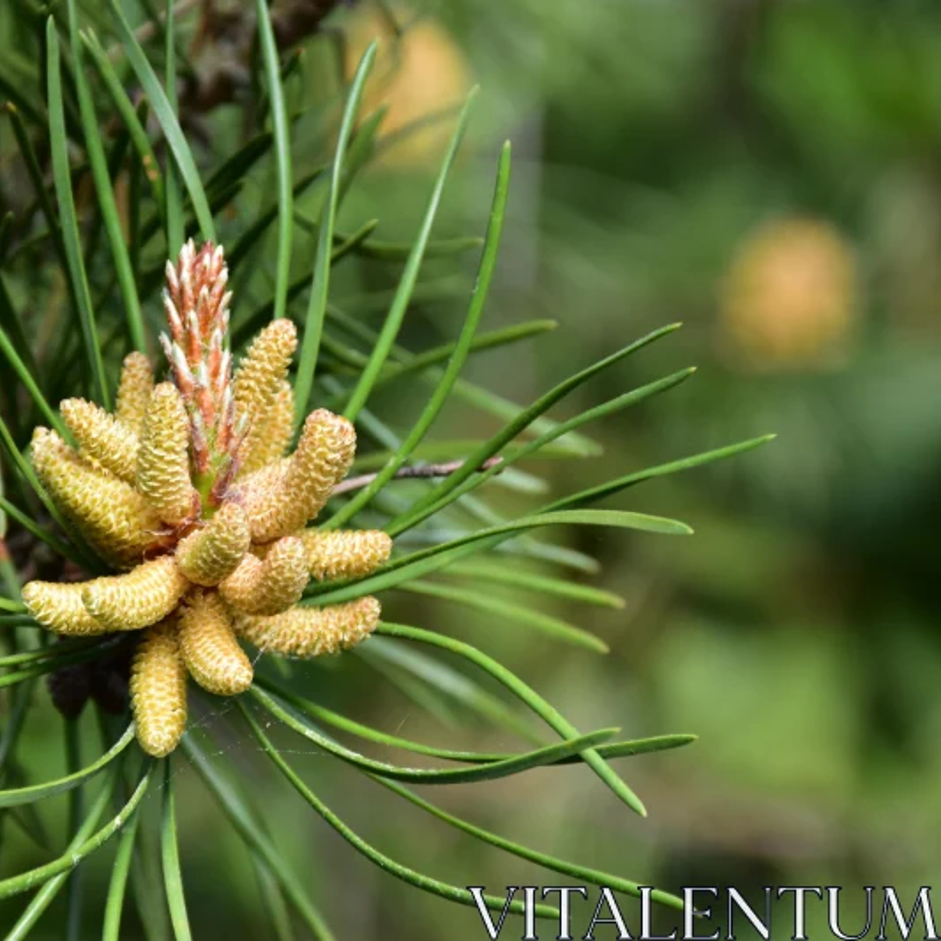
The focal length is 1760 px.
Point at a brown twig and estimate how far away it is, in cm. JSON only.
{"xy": [412, 474], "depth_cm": 16.8}
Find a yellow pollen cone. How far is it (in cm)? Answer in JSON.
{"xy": [166, 458], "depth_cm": 14.8}
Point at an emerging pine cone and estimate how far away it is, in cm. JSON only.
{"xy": [203, 511], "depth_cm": 15.8}
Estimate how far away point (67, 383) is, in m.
0.182
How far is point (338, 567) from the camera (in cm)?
15.5
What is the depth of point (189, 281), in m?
0.153
